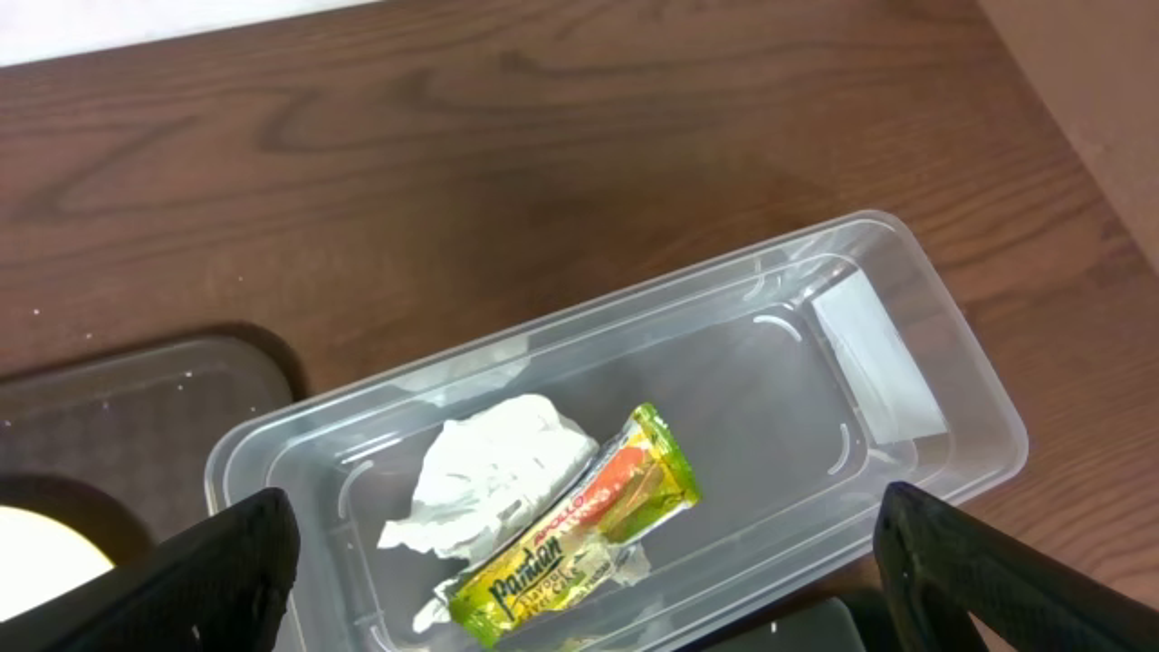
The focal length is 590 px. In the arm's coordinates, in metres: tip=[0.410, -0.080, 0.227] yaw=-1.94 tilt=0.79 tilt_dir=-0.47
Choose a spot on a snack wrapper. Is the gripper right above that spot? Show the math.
Snack wrapper: pixel (638, 488)
Going straight down, the gripper lands at: (534, 540)
Gap right in the picture ≈ 0.049 m
Gap up in the picture ≈ 0.024 m
Picture right, in the arm's axes = (cos(yaw), sin(yaw)) = (cos(-1.94), sin(-1.94)) = (-0.361, -0.933)
Picture up, in the arm's axes = (-sin(yaw), cos(yaw)) = (0.933, -0.361)
Move = gap right × picture right + gap up × picture up = 0.049 × (-0.361, -0.933) + 0.024 × (0.933, -0.361) = (0.005, -0.054) m
New position = tip + move = (0.410, -0.080) + (0.005, -0.054) = (0.415, -0.134) m
Distance to move = √(0.005² + (-0.054)²) = 0.054 m
Lined up (within 0.02 m)? 0.054 ≥ 0.02, so no
